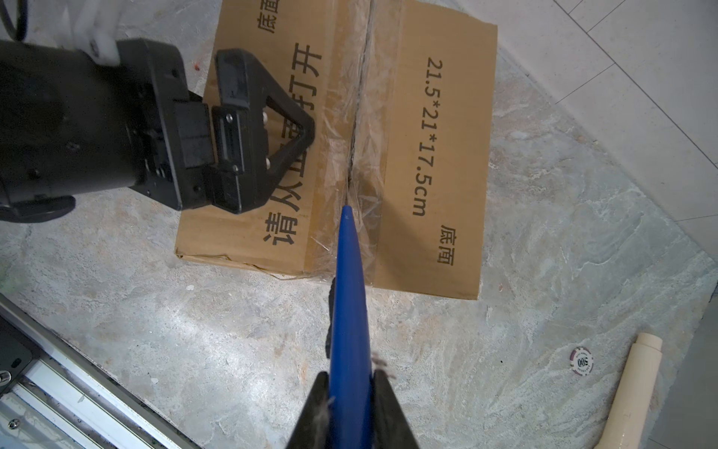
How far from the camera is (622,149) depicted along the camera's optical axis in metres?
0.45

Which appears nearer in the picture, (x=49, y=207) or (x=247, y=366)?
(x=49, y=207)

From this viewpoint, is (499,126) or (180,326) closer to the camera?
(180,326)

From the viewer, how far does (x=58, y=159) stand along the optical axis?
98mm

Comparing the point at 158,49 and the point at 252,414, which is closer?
the point at 158,49

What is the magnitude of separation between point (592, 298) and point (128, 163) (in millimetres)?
599

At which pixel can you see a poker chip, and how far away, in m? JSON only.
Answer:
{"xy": [582, 362], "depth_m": 0.397}

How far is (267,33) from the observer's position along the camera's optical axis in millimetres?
177

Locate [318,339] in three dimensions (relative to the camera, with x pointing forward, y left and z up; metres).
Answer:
(0.342, 0.037, -0.122)

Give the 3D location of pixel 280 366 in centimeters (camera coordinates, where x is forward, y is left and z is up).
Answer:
(33.2, 8.5, -15.2)

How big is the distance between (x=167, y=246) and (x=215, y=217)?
0.22 m

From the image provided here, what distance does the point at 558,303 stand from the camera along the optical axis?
402 mm

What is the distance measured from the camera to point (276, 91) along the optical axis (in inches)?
5.30

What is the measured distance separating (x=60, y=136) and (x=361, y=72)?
168 mm

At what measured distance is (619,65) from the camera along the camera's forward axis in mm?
373

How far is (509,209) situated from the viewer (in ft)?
1.33

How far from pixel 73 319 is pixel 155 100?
13.73 inches

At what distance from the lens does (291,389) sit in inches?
13.07
